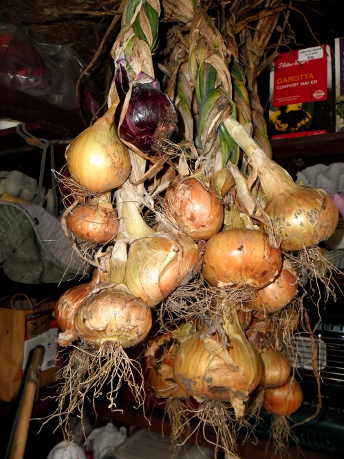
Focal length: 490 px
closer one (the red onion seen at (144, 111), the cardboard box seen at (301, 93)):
The red onion
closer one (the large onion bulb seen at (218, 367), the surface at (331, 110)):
The large onion bulb seen at (218, 367)
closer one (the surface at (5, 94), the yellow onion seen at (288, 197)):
The yellow onion seen at (288, 197)
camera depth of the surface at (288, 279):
559 millimeters
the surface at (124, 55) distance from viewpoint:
530 millimeters
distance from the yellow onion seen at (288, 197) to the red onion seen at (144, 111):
175 millimeters
